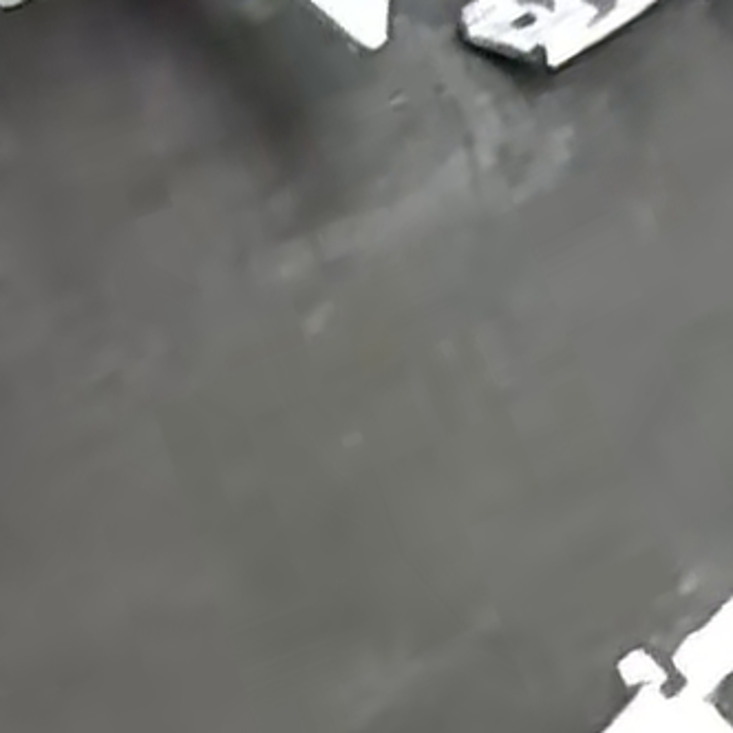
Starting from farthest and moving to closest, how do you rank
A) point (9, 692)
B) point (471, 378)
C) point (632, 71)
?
point (632, 71)
point (471, 378)
point (9, 692)

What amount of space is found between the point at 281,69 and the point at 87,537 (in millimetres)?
123

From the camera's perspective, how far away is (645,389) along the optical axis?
349mm

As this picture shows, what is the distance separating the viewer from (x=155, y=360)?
0.346m

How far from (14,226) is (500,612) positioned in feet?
0.439

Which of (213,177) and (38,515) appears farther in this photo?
(213,177)

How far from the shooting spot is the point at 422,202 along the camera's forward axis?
1.216 ft

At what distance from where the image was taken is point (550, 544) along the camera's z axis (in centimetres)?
33.0

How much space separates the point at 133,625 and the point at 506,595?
7.0 centimetres

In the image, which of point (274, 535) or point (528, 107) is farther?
point (528, 107)

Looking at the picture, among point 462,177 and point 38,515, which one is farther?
point 462,177

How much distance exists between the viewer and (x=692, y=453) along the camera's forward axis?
1.117 feet

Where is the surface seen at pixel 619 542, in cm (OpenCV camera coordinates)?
(4.9, 3.3, 33.1)

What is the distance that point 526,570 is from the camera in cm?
32.6

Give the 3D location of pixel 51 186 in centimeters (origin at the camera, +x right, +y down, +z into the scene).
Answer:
(-7.0, -4.0, 37.0)

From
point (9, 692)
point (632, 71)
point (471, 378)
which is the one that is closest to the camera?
point (9, 692)

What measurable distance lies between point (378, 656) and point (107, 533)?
0.058 meters

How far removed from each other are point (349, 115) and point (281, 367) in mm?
69

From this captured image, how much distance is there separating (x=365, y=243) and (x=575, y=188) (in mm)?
50

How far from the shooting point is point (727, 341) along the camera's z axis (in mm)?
354

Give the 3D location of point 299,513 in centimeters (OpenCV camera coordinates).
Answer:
(-1.3, 2.8, 33.1)

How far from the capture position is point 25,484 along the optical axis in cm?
33.4

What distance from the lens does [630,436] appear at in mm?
343
